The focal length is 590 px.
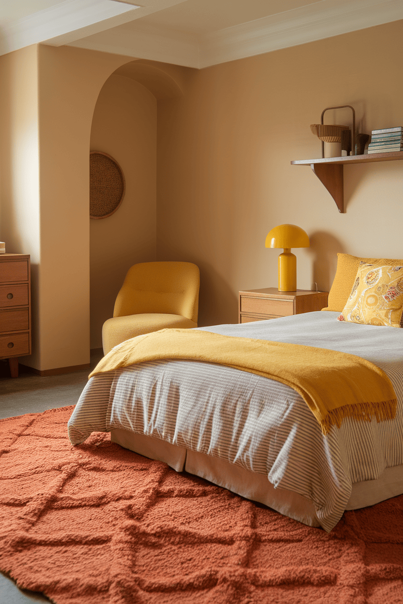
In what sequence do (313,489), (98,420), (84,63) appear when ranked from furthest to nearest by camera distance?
(84,63)
(98,420)
(313,489)

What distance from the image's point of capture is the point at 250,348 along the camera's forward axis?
262 centimetres

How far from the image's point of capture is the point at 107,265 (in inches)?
212

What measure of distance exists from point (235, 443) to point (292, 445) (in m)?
0.28

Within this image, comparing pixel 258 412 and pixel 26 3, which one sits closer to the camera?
pixel 258 412

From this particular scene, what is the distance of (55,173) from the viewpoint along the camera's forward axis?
449cm

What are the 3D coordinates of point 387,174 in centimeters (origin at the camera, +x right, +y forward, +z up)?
(124, 395, 85)

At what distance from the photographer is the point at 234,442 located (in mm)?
2322

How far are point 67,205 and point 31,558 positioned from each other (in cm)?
312

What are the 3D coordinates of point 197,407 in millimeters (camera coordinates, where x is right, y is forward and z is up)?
(-15, 2467, -437)

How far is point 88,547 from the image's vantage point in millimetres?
2010

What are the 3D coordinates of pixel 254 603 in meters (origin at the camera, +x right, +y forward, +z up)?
(0.15, 1.71, -0.87)

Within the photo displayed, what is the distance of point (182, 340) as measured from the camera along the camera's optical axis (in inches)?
112

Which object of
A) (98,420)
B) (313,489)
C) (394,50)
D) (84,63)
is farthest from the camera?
(84,63)

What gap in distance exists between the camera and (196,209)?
530 cm

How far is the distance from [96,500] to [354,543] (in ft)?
3.27

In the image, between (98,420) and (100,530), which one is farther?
(98,420)

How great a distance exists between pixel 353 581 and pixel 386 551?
0.80ft

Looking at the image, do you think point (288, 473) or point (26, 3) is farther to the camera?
point (26, 3)

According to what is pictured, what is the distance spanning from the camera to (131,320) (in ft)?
14.9

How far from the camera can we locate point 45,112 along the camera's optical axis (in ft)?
14.4

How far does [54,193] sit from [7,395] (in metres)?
1.54

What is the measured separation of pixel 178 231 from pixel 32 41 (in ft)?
6.52
